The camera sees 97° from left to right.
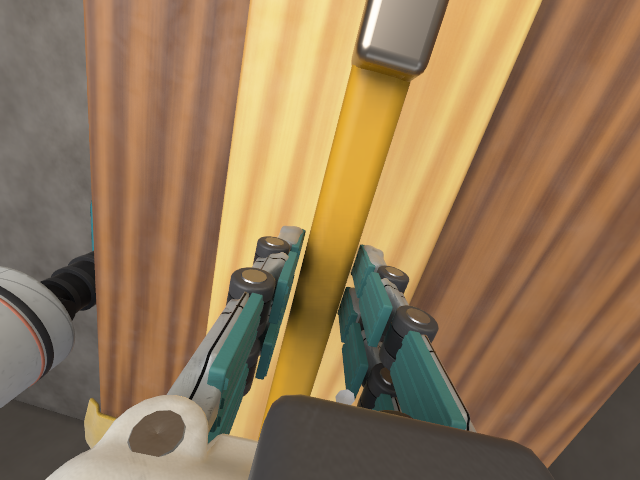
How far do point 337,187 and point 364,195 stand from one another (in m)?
0.013

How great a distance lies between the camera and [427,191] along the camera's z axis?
1.102 ft

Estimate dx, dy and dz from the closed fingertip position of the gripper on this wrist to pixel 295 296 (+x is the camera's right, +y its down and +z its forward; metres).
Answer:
(-0.014, 0.005, 0.008)

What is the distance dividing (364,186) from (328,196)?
0.056 ft

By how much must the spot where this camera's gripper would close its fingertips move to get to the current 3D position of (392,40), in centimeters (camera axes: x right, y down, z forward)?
(2.5, -9.7, -4.7)

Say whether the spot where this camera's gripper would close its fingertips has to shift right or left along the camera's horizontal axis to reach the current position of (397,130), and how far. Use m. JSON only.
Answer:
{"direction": "right", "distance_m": 0.086}

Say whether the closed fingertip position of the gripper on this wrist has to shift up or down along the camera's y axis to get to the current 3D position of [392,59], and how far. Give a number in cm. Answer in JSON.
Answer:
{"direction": "up", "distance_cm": 9.2}

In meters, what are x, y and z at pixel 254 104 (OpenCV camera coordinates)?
(-0.075, -0.155, 0.326)

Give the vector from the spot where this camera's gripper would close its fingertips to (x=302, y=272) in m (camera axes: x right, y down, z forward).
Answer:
(-0.010, -0.009, 0.002)

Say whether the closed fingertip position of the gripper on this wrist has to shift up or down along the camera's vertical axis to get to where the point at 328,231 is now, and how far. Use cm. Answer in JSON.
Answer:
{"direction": "up", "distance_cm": 3.0}

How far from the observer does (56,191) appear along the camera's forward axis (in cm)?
131.1

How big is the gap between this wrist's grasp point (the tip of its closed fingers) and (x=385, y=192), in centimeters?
22.6

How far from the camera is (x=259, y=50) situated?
30.7cm

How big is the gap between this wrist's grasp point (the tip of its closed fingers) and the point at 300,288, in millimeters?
12

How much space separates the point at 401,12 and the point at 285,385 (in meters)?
0.188

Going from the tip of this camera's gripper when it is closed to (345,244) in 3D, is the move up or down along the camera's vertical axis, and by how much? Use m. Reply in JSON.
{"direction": "up", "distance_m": 0.024}

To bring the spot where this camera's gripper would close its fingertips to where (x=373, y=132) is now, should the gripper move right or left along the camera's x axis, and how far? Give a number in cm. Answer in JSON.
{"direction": "right", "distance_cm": 2.2}

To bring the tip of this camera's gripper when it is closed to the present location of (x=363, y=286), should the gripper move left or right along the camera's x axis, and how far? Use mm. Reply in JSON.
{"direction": "right", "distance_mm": 20}

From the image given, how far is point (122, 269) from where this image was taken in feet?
1.517

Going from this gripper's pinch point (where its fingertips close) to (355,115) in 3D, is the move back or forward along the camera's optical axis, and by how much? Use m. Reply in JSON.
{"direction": "back", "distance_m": 0.028}
